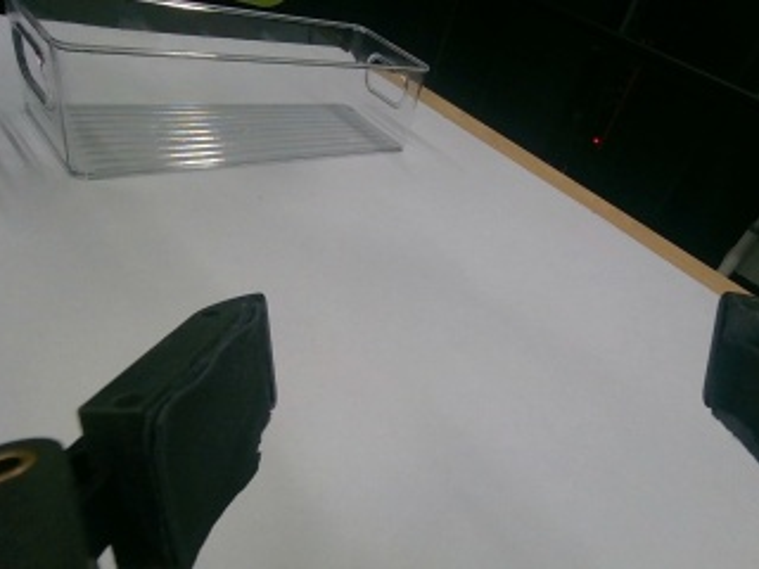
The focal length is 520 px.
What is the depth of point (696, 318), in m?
0.38
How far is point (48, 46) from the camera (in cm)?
24.4
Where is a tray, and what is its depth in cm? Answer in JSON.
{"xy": [174, 86], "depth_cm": 29.7}
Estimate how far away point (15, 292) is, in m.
0.21
